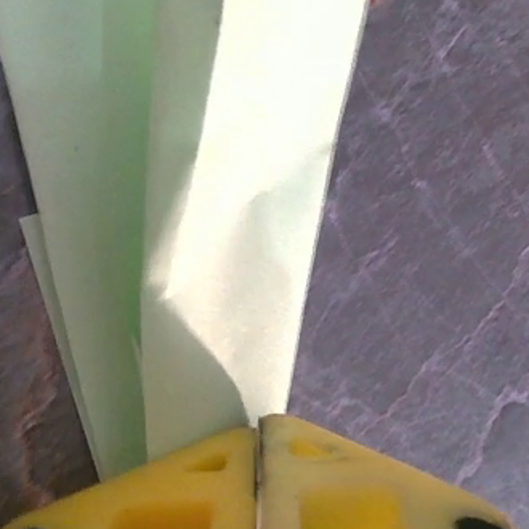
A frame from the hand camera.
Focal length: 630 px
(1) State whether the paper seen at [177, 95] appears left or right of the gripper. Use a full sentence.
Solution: Horizontally, the paper seen at [177, 95] is offset from the gripper to the left.
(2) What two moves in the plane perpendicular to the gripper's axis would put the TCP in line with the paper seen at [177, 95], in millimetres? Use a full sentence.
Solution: The alignment correction needed for the paper seen at [177, 95] in the gripper's frame is 13 mm to the left and 49 mm up.
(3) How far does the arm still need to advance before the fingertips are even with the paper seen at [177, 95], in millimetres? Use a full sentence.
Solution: Along the tool axis, the paper seen at [177, 95] sits beyond the tool tip by 19 mm.
